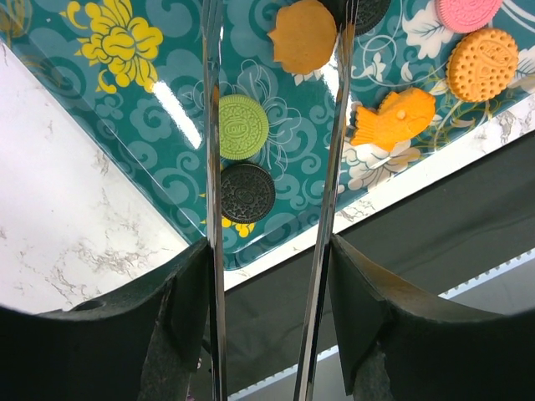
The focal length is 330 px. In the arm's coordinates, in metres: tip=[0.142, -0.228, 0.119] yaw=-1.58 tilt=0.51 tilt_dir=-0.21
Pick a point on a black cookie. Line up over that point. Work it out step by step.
Black cookie: at (247, 187)
Where the gripper would land: (255, 179)
Error right in the image ~ -0.006 m
Error up in the image ~ -0.005 m
Image right, in the arm's axes = (cos(yaw), sin(yaw)) = (cos(-1.58), sin(-1.58)) = (-0.009, -1.000)
Image up, in the arm's axes = (-sin(yaw), cos(yaw)) = (1.000, -0.009)
Move = error right * image right + error up * image up = -0.006 * (-0.009, -1.000) + (-0.005) * (1.000, -0.009) = (-0.005, 0.006) m
Goal = tip + move = (0.142, -0.228) + (-0.005, 0.006) = (0.137, -0.222) m
Distance to move = sqrt((-0.005)**2 + 0.006**2) = 0.008 m
Lined up already (within 0.02 m)? 0.008 < 0.02, so yes
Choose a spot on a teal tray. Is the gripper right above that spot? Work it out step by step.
Teal tray: at (125, 75)
Where the gripper would land: (255, 179)
Error right in the image ~ -0.082 m
Error up in the image ~ 0.071 m
Image right, in the arm's axes = (cos(yaw), sin(yaw)) = (cos(-1.58), sin(-1.58)) = (-0.009, -1.000)
Image up, in the arm's axes = (-sin(yaw), cos(yaw)) = (1.000, -0.009)
Move = error right * image right + error up * image up = -0.082 * (-0.009, -1.000) + 0.071 * (1.000, -0.009) = (0.072, 0.081) m
Goal = tip + move = (0.142, -0.228) + (0.072, 0.081) = (0.214, -0.147) m
Distance to move = sqrt(0.072**2 + 0.081**2) = 0.108 m
Lined up (within 0.02 m)? 0.108 >= 0.02, so no
